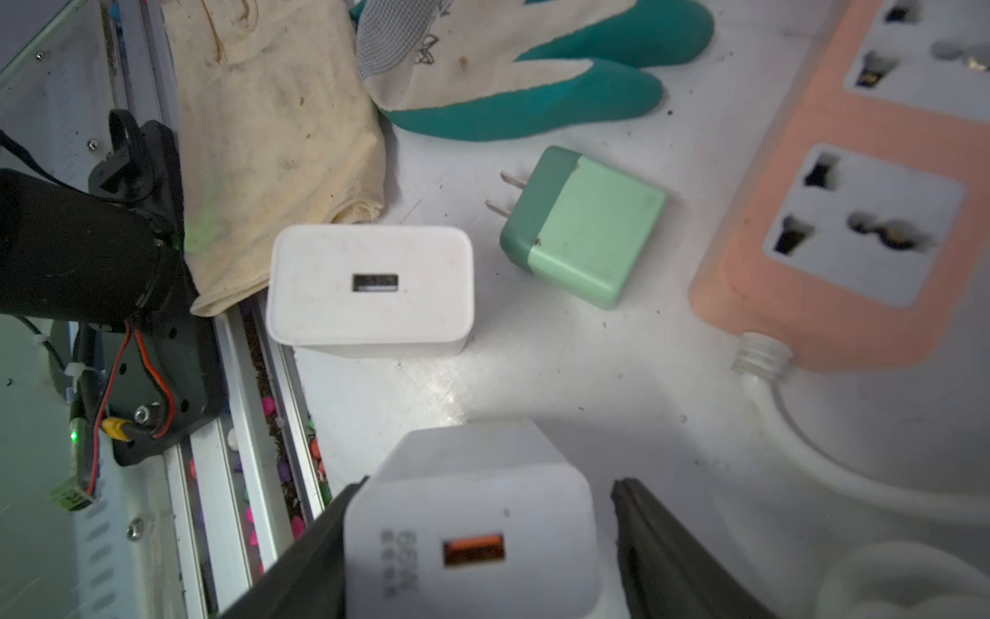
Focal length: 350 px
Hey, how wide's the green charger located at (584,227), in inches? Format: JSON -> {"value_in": 1.7}
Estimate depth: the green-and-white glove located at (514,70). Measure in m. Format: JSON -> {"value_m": 0.138}
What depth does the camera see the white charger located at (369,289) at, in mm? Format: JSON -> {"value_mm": 94}
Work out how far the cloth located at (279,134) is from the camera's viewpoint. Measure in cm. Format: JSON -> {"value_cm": 19.6}
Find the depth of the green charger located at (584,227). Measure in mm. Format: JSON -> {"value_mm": 116}
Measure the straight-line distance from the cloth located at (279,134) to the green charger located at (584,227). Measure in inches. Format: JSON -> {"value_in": 7.2}
